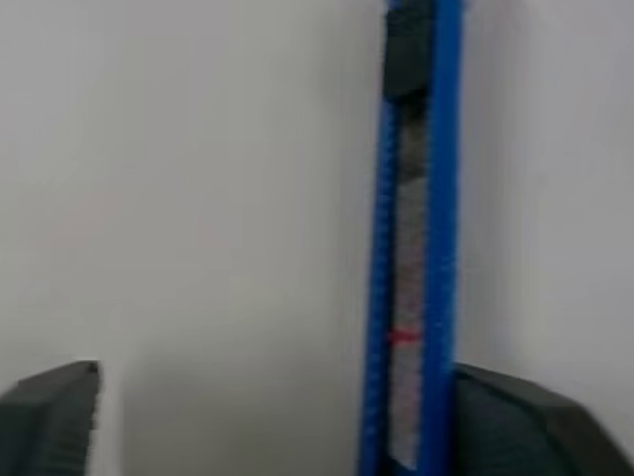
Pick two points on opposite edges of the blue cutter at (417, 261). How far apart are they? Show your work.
Real span ≈ 1.3 cm
Edges: (370, 259), (456, 263)
Span in the image = √((456 - 370)² + (263 - 259)²) = 86 px
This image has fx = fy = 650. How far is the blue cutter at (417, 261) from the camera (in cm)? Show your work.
Depth = focal length × real span / span in the image = 650 × 1.3 / 86 = 9.8 cm
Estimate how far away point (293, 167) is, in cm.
11.0
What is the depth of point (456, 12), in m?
0.095
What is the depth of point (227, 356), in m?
0.107
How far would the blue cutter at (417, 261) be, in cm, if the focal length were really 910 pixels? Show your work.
Depth = focal length × real span / span in the image = 910 × 1.3 / 86 = 13.8 cm
